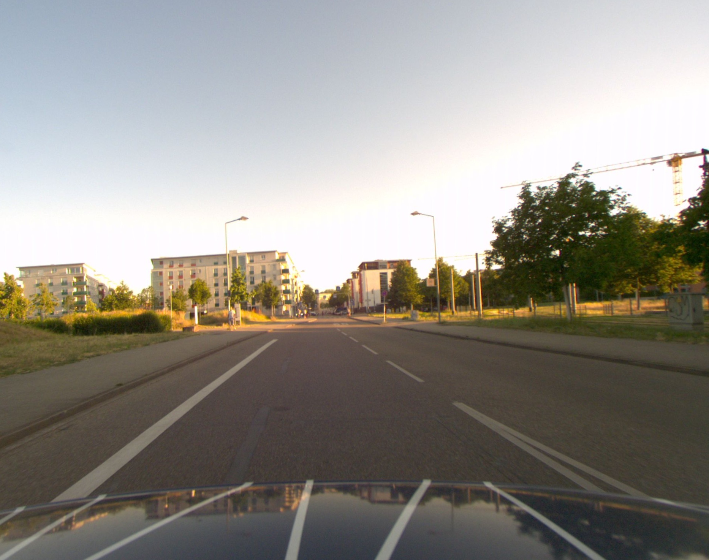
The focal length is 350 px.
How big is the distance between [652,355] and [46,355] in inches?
756

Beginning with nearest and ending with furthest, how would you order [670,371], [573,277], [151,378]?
[151,378] < [670,371] < [573,277]

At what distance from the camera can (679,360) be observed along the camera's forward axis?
385 inches

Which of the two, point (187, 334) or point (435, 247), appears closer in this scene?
point (187, 334)

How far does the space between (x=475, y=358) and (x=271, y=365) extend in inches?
250

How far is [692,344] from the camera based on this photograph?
39.8ft

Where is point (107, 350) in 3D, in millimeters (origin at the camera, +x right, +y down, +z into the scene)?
(-9836, 2773, 12336)

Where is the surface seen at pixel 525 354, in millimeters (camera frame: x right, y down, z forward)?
(5544, 2525, 12164)

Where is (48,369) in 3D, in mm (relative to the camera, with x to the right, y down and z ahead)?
(-8544, 2459, 8420)

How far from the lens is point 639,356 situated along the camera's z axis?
35.0 feet

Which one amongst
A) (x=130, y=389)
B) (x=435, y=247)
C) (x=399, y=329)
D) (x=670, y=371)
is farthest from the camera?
(x=435, y=247)

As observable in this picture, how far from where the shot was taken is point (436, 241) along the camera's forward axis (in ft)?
91.4

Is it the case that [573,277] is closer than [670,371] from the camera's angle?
No

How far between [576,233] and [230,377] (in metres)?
16.7

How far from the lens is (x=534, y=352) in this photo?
40.0 ft

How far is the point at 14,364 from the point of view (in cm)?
913

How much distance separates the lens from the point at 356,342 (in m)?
16.6

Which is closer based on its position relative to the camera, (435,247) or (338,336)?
(338,336)

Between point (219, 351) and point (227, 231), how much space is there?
15504mm

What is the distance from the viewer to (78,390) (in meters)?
6.25

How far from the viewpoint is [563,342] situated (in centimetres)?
1401

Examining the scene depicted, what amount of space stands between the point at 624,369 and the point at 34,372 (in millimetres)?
15201

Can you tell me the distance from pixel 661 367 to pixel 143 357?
1451cm
